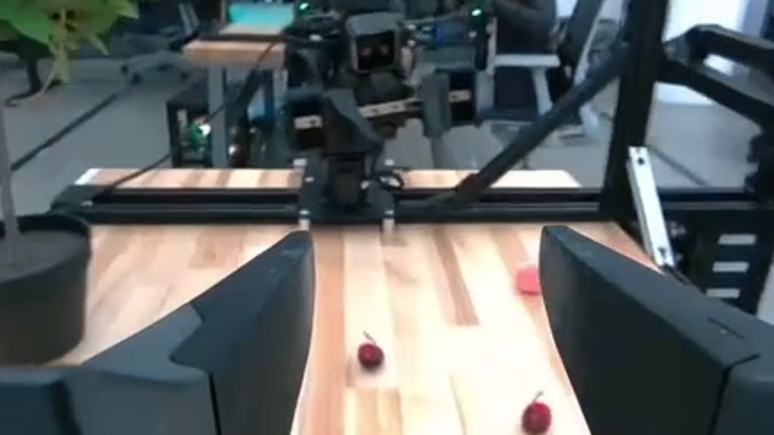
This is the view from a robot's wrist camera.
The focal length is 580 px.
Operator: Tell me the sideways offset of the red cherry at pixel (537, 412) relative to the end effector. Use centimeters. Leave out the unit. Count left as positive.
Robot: -12
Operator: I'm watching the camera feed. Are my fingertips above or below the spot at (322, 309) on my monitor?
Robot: Above
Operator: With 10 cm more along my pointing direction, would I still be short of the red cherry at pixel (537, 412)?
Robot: Yep
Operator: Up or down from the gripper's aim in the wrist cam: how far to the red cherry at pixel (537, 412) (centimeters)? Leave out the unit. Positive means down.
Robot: 28
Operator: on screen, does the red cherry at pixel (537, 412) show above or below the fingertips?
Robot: Below
